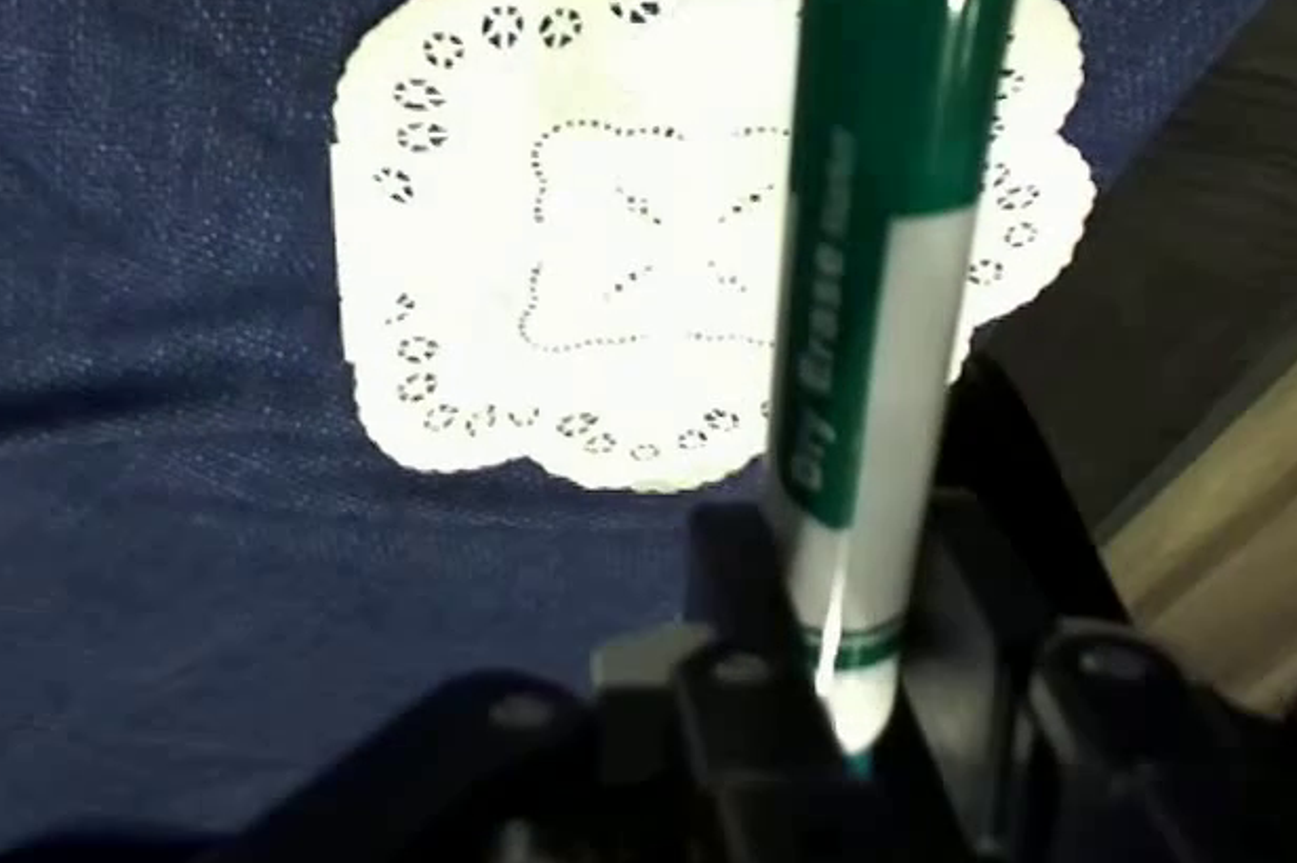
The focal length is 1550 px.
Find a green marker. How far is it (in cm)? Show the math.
Location: (902, 154)
Opposite edges: (780, 284), (965, 297)
Apparent size = √((965 - 780)² + (297 - 284)²) = 185 px
Real size ≈ 1.7 cm
Depth = focal length · real size / apparent size = 1550 · 1.7 / 185 = 14.2 cm
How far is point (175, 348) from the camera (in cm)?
50.5
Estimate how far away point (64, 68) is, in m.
0.416
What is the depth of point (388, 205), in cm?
46.3
